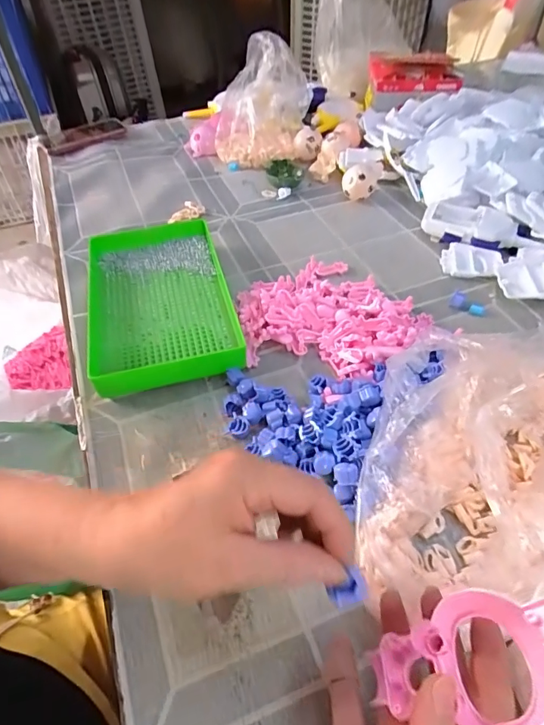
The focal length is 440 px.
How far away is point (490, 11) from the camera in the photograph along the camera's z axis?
1.14 m

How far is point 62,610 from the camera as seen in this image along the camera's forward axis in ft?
1.33

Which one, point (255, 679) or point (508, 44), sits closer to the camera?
point (255, 679)

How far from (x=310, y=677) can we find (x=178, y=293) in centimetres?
39.2

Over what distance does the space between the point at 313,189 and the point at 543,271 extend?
13.86 inches

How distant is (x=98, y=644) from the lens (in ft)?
1.27

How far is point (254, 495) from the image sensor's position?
219 millimetres

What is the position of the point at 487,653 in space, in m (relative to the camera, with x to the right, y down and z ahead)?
(0.113, 0.152, 0.232)

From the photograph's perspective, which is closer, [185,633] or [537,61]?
[185,633]

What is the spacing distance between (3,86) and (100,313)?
5.760 ft

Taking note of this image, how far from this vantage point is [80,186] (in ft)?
2.40

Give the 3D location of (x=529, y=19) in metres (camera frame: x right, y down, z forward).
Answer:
(0.606, -0.808, 1.073)

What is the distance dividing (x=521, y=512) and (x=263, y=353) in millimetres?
263

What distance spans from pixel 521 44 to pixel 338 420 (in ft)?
4.07

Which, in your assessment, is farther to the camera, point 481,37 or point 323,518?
point 481,37

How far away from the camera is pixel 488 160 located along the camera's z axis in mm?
618

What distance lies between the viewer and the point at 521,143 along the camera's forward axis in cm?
64.2

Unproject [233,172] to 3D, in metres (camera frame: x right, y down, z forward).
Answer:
(-0.064, -0.319, 0.747)

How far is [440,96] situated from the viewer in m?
0.70

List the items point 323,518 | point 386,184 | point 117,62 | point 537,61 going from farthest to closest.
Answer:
point 117,62, point 537,61, point 386,184, point 323,518

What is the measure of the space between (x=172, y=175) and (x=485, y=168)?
469mm

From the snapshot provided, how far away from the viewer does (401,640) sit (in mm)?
237

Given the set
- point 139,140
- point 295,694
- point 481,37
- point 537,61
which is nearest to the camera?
point 295,694
